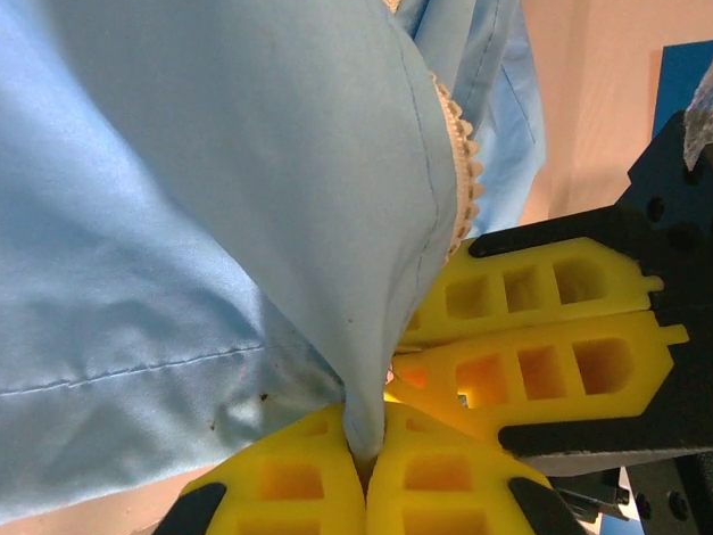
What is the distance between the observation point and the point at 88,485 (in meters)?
0.139

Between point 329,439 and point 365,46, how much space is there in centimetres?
7.0

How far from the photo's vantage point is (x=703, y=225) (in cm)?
9.5

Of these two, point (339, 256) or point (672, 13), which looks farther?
point (672, 13)

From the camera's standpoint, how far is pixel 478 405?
0.308ft

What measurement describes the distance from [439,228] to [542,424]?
0.140 feet

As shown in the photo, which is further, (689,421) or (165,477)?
(165,477)

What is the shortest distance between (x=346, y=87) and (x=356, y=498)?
0.065 m

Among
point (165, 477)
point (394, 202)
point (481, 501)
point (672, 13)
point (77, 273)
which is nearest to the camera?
point (481, 501)

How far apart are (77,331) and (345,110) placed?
0.345ft

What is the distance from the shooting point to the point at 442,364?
0.307 feet

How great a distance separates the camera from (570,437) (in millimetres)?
81

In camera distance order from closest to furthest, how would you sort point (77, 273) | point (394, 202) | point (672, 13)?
1. point (394, 202)
2. point (77, 273)
3. point (672, 13)

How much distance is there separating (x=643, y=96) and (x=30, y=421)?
0.822 metres

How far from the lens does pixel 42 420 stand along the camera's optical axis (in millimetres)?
126

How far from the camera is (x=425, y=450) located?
7.3 cm

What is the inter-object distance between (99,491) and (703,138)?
0.193m

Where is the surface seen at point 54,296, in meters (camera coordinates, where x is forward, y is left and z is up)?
(0.123, 0.083, -0.008)

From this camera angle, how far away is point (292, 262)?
0.271 feet

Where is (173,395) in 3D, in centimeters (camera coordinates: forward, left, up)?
(15.4, 6.3, -4.4)

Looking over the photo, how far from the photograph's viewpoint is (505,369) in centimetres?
8.9

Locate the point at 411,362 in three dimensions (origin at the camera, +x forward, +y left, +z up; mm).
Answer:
(97, -12, -20)

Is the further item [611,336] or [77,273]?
[77,273]
